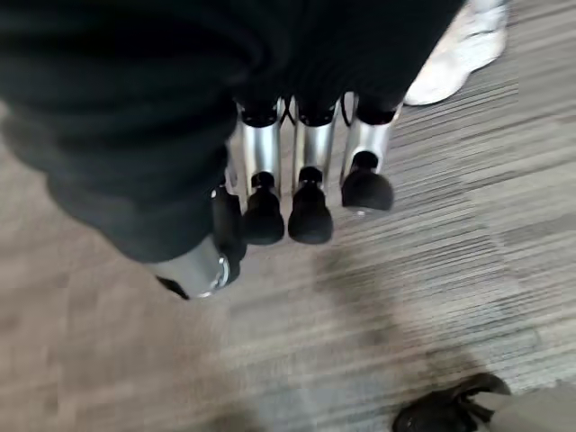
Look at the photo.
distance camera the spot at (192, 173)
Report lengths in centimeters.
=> 7.9
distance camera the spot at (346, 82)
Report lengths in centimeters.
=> 7.9
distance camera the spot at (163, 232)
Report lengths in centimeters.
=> 8.8
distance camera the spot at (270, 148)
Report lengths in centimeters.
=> 11.9
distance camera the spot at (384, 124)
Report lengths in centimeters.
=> 9.9
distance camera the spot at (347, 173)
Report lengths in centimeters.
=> 11.1
